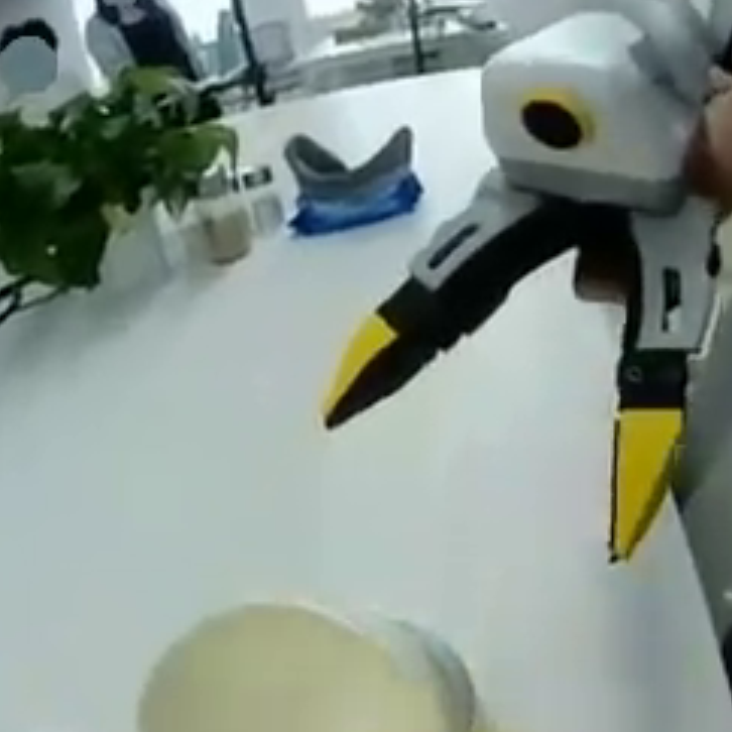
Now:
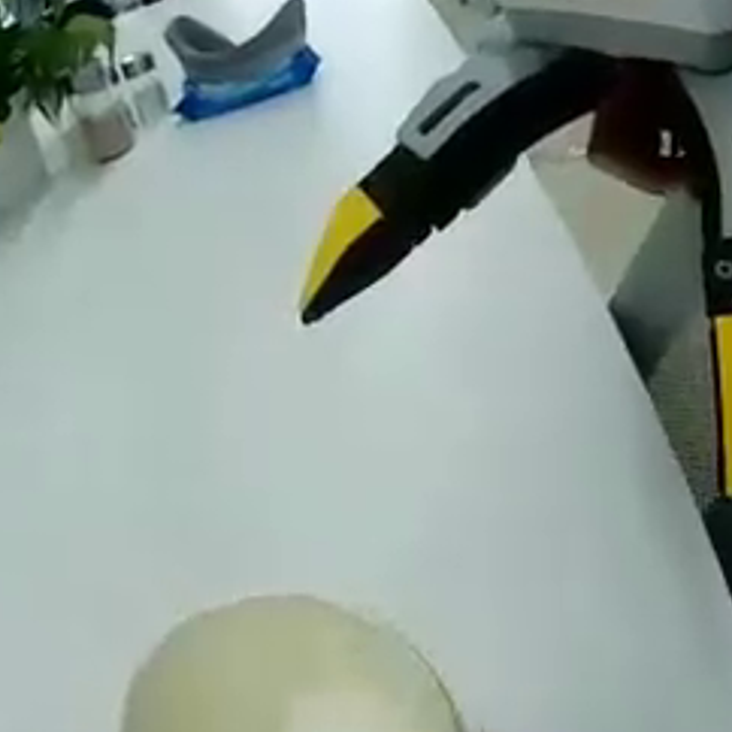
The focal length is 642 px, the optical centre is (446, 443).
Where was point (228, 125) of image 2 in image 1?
[337, 242]
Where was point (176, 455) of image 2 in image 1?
[280, 515]
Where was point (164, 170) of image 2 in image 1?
[275, 276]
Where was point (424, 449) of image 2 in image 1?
[486, 525]
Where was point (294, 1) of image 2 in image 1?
[403, 132]
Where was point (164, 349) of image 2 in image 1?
[274, 430]
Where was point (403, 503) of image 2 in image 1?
[464, 566]
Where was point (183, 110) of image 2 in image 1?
[297, 224]
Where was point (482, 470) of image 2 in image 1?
[531, 544]
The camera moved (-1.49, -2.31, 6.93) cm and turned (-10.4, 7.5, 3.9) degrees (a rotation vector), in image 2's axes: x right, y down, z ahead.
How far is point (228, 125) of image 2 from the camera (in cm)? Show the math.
In image 1: (337, 242)
Lens distortion: too large to triangulate
Estimated depth ≈ 60.7 cm
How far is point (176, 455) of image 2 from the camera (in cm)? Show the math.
In image 1: (280, 515)
Lens distortion: too large to triangulate
Estimated depth ≈ 33.0 cm
